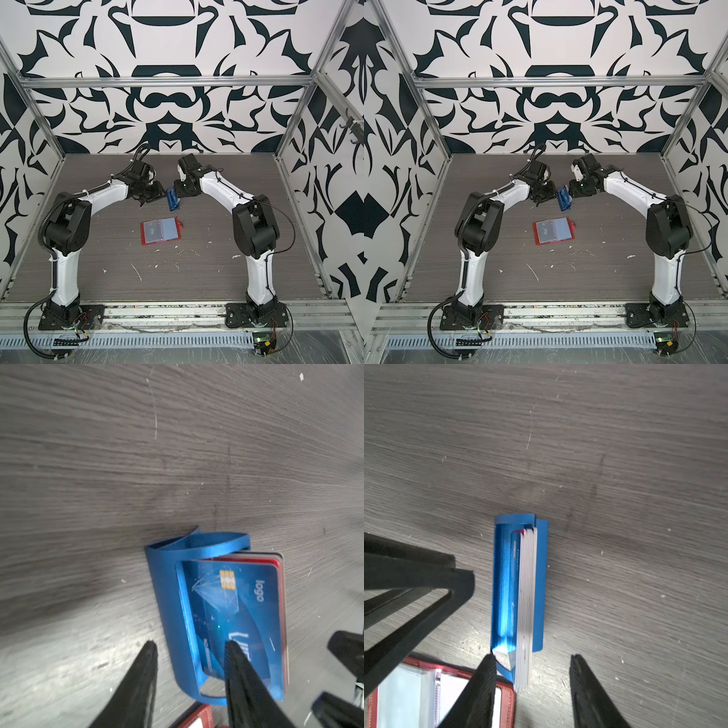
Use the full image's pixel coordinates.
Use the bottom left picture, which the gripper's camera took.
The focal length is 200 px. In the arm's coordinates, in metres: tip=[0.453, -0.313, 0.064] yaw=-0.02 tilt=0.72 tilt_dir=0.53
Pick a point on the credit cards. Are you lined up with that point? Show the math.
Credit cards: at (238, 603)
Spot straight below the gripper: (142, 618)
Offset right in the picture ≈ 0.035 m
Offset up in the picture ≈ 0.016 m
Picture right, in the arm's axes = (cos(yaw), sin(yaw)) = (cos(-0.02), sin(-0.02)) = (1.000, -0.020)
Picture up, in the arm's axes = (-sin(yaw), cos(yaw)) = (0.020, 1.000)
Move = offset right * picture right + offset up * picture up = 0.035 * (1.000, -0.020) + 0.016 * (0.020, 1.000) = (0.035, 0.015) m
Goal = tip + move = (0.453, -0.313) + (0.035, 0.015) = (0.488, -0.298) m
Length of the move = sqrt(0.035^2 + 0.015^2) = 0.038 m
Lined up (within 0.02 m)? 0.038 >= 0.02, so no
